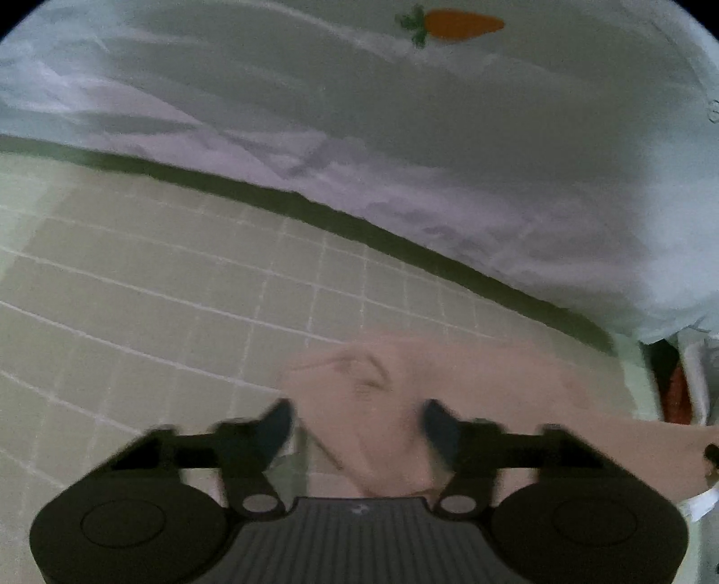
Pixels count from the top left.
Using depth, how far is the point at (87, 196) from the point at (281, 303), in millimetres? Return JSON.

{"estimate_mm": 190}

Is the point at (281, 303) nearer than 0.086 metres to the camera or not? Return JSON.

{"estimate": false}

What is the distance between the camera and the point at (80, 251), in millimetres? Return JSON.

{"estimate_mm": 165}

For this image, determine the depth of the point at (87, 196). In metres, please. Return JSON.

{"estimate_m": 0.19}

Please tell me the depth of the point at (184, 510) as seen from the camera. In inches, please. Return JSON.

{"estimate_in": 2}

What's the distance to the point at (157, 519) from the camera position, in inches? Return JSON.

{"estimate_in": 2}

